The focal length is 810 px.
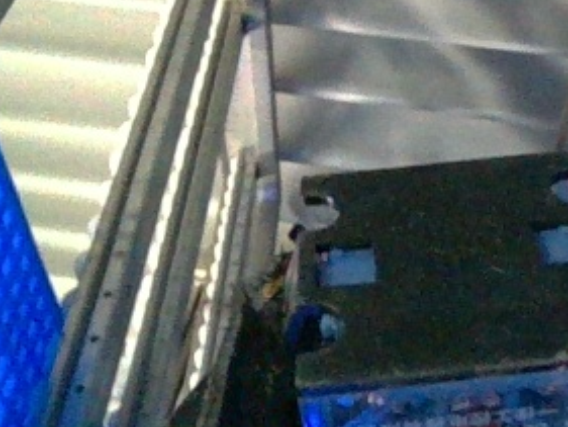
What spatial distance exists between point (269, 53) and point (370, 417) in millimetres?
1218

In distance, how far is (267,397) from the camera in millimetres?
77

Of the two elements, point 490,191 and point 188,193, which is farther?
point 188,193

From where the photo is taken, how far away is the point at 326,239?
0.09 metres

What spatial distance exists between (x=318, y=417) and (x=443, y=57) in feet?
4.15

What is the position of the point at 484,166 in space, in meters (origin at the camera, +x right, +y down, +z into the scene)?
(0.024, -0.006, 0.095)

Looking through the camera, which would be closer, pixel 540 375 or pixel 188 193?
pixel 540 375

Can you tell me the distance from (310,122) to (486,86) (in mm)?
319

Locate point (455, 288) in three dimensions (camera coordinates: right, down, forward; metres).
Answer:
(0.018, 0.008, 0.082)

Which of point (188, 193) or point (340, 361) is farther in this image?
point (188, 193)

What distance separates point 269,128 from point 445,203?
1292 mm

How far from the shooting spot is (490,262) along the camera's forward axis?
3.31 inches

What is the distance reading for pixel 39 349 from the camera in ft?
1.83

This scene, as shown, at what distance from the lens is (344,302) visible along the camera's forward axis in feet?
0.27

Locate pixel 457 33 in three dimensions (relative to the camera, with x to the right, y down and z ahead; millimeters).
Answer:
(278, -288, 1249)

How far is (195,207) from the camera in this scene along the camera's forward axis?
92.4 centimetres

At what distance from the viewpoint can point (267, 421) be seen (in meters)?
0.08

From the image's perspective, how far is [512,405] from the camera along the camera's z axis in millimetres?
77

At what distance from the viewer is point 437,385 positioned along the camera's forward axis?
76 millimetres

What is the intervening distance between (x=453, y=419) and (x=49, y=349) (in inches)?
20.73
